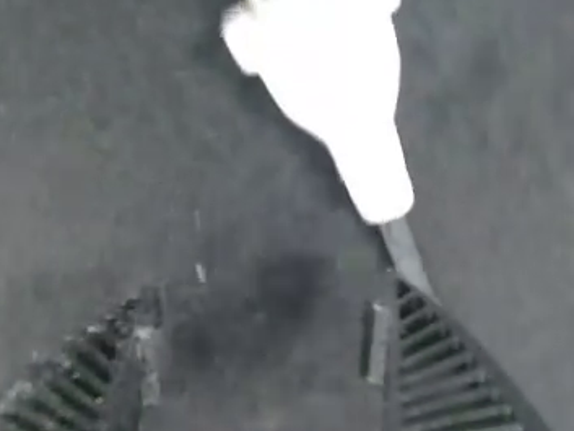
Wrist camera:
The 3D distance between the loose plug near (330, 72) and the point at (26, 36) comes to 46 mm.
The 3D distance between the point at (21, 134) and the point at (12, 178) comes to 8 mm.
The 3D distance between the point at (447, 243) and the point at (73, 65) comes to 73 mm.
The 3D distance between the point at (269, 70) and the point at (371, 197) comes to 29 mm.
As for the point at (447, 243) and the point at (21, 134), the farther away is the point at (447, 243).
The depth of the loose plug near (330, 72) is 107 mm.
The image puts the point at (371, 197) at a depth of 124 mm.
